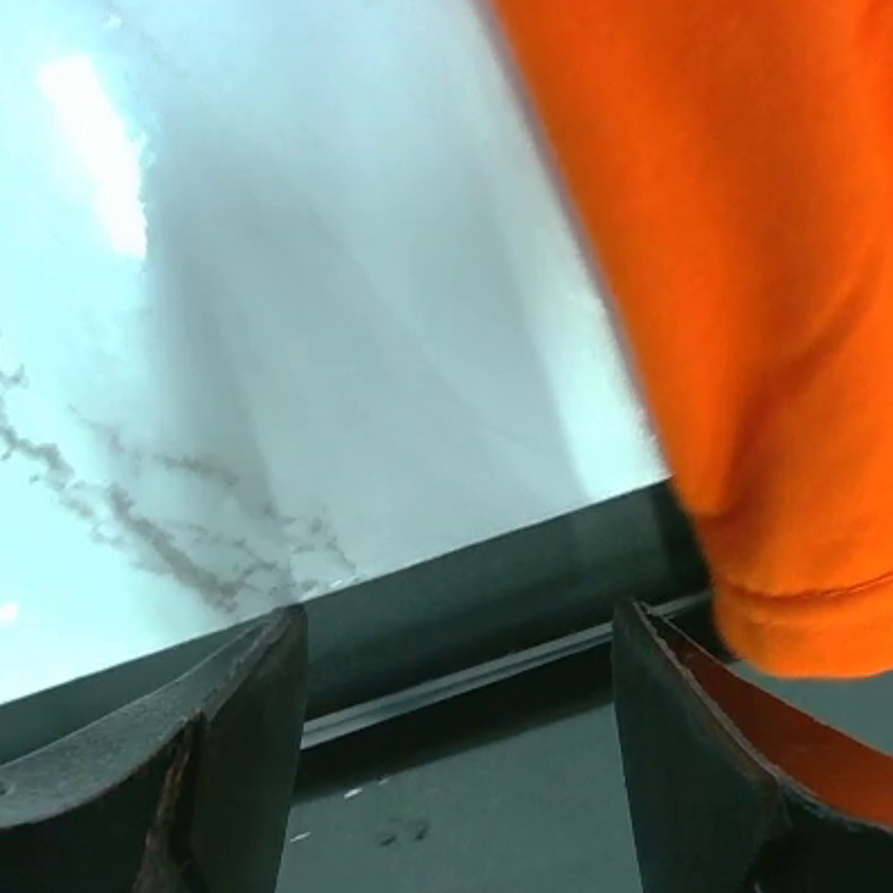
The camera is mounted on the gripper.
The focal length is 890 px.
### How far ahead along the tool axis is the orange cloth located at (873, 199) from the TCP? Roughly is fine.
The axial distance from the jaws to the orange cloth located at (873, 199) is 0.03 m.

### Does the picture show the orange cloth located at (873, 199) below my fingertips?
No.

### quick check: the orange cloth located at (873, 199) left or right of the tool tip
Relative to the gripper, the orange cloth located at (873, 199) is on the right.

